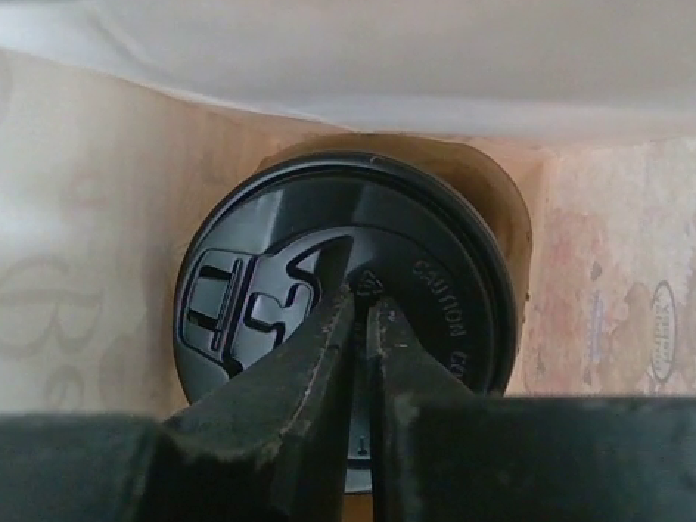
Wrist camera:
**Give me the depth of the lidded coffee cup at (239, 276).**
roughly 18.3 cm

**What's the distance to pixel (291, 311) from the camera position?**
roughly 18.0 cm

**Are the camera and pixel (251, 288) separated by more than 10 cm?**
yes

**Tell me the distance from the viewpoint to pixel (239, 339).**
roughly 18.4 cm

